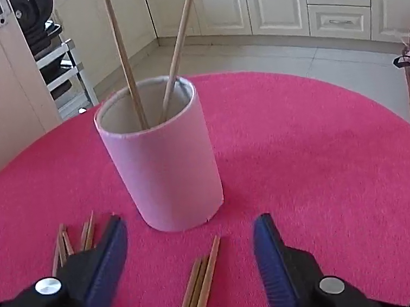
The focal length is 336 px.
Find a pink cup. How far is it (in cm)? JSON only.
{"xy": [162, 160], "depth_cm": 23.6}
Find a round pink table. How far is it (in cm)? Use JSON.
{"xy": [351, 184], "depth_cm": 27.4}
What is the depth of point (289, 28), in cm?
208.2
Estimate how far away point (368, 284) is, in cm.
19.7
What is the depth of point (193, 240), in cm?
27.1
